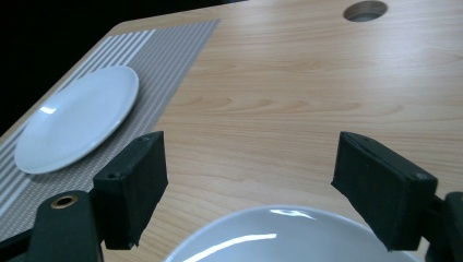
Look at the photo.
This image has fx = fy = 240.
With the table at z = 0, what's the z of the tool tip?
I'd estimate 96 mm.

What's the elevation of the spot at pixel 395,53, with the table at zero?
Its height is 0 mm.

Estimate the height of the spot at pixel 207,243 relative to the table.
It's 23 mm up.

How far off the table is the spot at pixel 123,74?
Its height is 15 mm.

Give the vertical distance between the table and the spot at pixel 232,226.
Its height is 23 mm.

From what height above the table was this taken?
It's 186 mm up.

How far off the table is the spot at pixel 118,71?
Its height is 17 mm.

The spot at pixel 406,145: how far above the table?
Its height is 0 mm.

